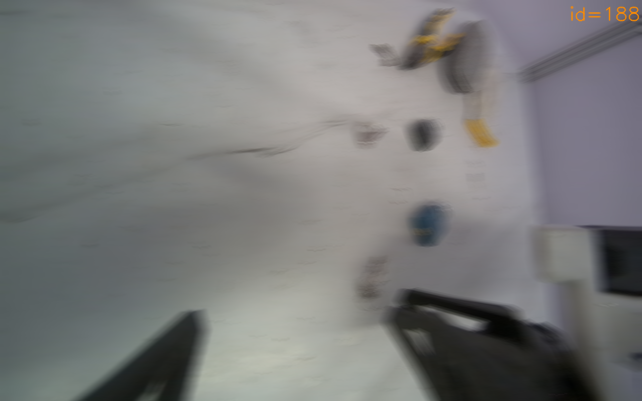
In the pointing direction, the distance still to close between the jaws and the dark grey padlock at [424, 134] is 234 millimetres.
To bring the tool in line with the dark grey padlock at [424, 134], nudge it right.
